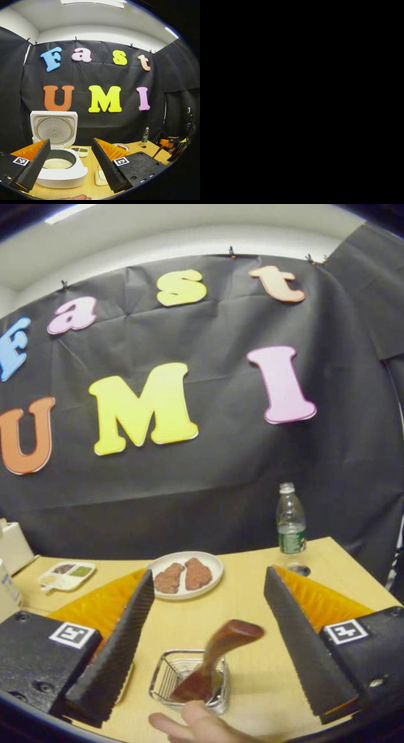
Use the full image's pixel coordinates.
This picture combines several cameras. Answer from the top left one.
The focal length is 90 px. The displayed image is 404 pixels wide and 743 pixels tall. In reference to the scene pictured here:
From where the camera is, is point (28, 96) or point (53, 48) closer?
point (28, 96)

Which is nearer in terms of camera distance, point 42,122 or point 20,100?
point 42,122

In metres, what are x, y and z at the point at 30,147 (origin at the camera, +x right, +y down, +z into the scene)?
(-0.087, 0.076, 0.074)

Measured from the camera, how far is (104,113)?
83.9 centimetres

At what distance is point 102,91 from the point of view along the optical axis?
0.856 meters

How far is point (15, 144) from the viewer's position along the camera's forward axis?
437 millimetres

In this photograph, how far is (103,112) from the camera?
0.838 meters

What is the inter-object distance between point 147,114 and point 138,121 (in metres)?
0.145

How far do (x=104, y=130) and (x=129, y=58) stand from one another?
955mm

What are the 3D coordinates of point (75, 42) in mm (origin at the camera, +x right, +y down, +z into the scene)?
(-234, -805, 847)

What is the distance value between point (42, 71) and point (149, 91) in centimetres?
120.3

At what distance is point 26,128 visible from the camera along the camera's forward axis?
24.43 inches

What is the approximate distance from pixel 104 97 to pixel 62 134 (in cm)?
56.1

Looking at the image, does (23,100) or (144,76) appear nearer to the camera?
(23,100)

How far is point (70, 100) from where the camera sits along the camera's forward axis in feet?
2.573

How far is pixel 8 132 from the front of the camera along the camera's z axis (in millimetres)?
402

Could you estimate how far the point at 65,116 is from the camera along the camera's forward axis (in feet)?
1.230
